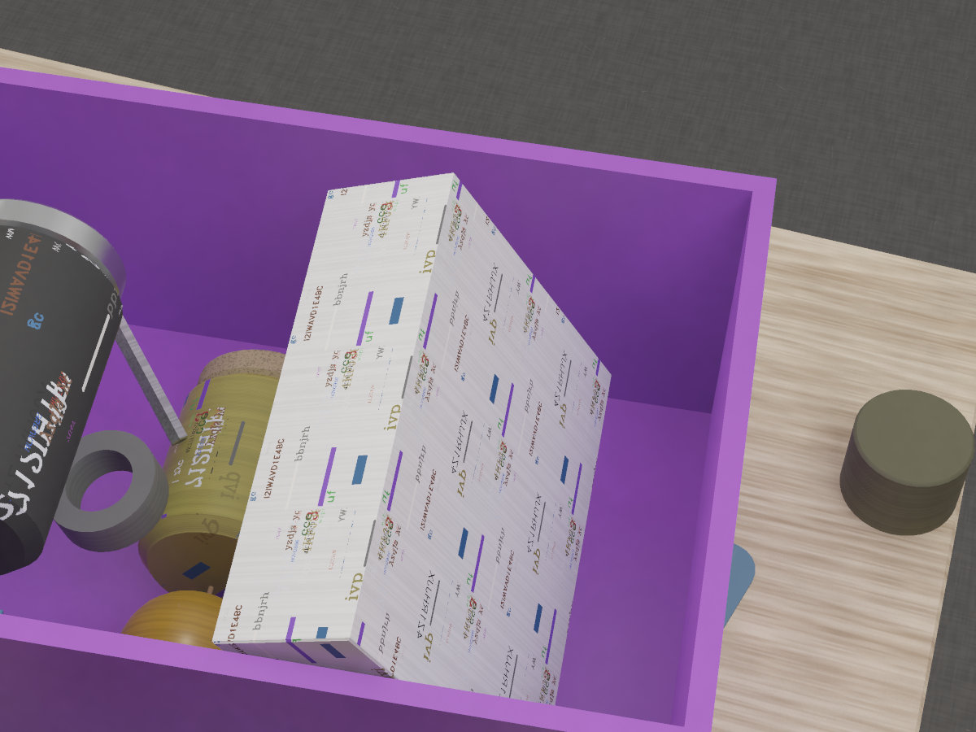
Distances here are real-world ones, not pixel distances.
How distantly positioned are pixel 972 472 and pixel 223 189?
98.4 centimetres

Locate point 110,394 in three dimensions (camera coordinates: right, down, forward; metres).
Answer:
(-0.194, 0.014, 1.098)

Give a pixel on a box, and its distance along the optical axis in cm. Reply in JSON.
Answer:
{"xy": [420, 457], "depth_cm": 84.2}

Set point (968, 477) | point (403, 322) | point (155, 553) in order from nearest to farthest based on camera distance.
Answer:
1. point (403, 322)
2. point (155, 553)
3. point (968, 477)

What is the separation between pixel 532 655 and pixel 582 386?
0.135 metres

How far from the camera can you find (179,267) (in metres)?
1.084

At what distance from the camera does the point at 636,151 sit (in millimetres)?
2061

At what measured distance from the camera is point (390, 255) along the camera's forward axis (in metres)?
0.877

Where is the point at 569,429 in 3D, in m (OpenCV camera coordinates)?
(0.037, 0.028, 0.964)

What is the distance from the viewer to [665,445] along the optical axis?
108.8 cm

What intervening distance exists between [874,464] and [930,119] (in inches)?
44.56

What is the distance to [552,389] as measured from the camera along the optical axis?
952 millimetres

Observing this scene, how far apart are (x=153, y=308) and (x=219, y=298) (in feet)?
0.130

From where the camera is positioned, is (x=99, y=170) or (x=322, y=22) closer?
(x=99, y=170)

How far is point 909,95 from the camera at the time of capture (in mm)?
2121

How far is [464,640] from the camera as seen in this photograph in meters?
0.862

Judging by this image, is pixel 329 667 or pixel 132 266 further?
pixel 132 266

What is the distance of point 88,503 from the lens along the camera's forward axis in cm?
105.5
